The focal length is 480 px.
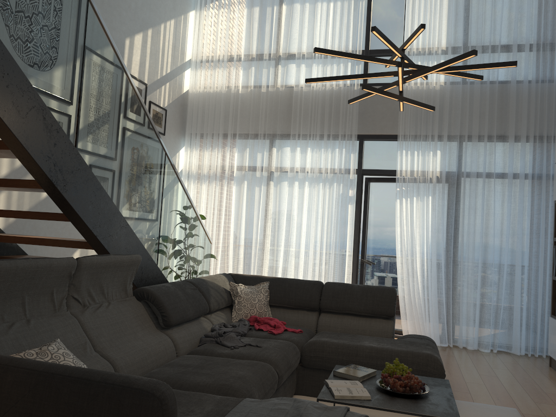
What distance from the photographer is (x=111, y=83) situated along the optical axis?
3059 millimetres

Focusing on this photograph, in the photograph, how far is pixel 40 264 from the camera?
2270mm

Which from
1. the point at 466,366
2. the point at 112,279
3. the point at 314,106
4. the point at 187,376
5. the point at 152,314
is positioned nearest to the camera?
the point at 187,376

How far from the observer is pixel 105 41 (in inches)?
118

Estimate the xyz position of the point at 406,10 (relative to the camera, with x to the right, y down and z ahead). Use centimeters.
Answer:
(157, -241, 586)

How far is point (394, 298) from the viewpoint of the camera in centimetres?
414

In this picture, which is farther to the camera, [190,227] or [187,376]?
[190,227]

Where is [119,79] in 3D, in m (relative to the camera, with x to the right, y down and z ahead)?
(-1.04, -0.84, 3.14)

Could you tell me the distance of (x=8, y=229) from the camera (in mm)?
3786

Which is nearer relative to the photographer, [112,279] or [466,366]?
[112,279]

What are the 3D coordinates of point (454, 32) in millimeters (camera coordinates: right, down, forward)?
(2102, -2089, 5728)

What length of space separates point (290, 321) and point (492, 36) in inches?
163

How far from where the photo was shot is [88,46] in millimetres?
2829

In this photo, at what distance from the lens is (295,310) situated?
169 inches

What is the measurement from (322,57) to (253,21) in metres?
1.12

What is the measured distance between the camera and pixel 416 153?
5799mm

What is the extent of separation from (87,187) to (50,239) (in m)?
0.68

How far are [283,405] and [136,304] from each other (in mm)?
1379

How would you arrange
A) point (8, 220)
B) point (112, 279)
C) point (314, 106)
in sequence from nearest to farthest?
point (112, 279), point (8, 220), point (314, 106)

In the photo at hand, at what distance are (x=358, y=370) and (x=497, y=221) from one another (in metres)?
3.39

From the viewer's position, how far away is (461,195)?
5551mm

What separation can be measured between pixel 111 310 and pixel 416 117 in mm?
4365

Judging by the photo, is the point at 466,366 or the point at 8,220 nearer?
the point at 8,220
